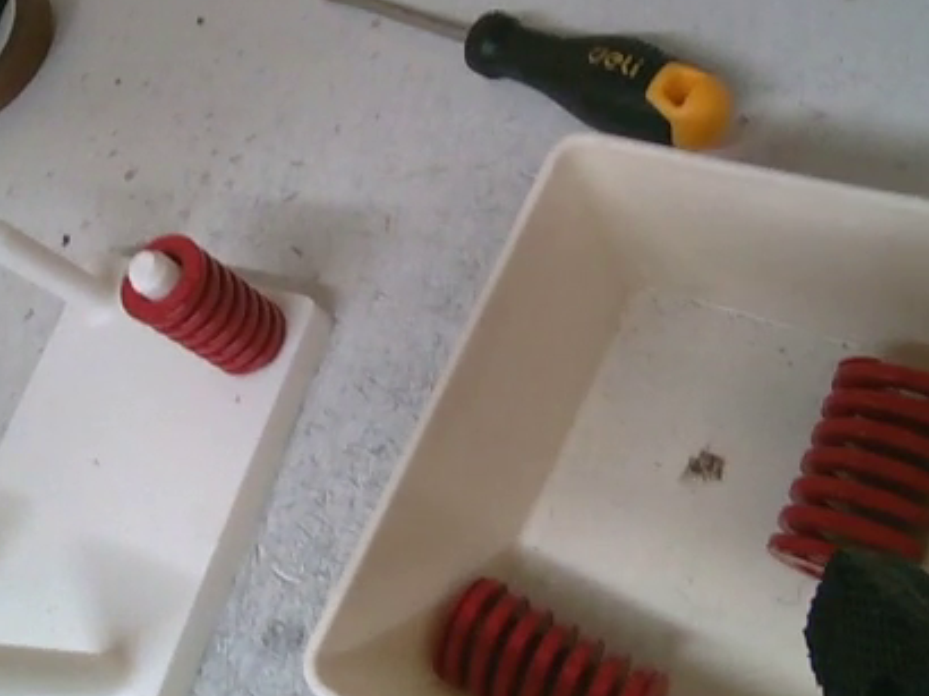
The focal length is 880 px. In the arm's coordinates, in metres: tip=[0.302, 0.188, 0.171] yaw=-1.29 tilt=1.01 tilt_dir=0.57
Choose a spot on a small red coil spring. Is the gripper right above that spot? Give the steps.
Small red coil spring: pixel (524, 665)
Going straight down, the gripper lands at: (619, 690)
Offset right in the picture ≈ -0.022 m
Offset up in the picture ≈ 0.006 m
Picture right, in the arm's axes = (cos(yaw), sin(yaw)) = (cos(-1.29), sin(-1.29)) = (0.277, -0.961)
Picture up, in the arm's axes = (-sin(yaw), cos(yaw)) = (0.961, 0.277)
Move = offset right * picture right + offset up * picture up = -0.022 * (0.277, -0.961) + 0.006 * (0.961, 0.277) = (0.000, 0.023) m
New position = tip + move = (0.302, 0.188) + (0.000, 0.023) = (0.302, 0.211) m
Distance to move = sqrt(0.000^2 + 0.023^2) = 0.023 m
Lined up (within 0.02 m)? 0.023 >= 0.02, so no
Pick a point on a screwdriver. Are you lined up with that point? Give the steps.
Screwdriver: pixel (621, 82)
Going straight down, the gripper lands at: (619, 690)
Offset right in the picture ≈ 0.023 m
Offset up in the picture ≈ 0.168 m
Picture right, in the arm's axes = (cos(yaw), sin(yaw)) = (cos(-1.29), sin(-1.29)) = (0.277, -0.961)
Picture up, in the arm's axes = (-sin(yaw), cos(yaw)) = (0.961, 0.277)
Move = offset right * picture right + offset up * picture up = 0.023 * (0.277, -0.961) + 0.168 * (0.961, 0.277) = (0.168, 0.024) m
New position = tip + move = (0.302, 0.188) + (0.168, 0.024) = (0.470, 0.212) m
Distance to move = sqrt(0.168^2 + 0.024^2) = 0.170 m
Lined up (within 0.02 m)? 0.170 >= 0.02, so no
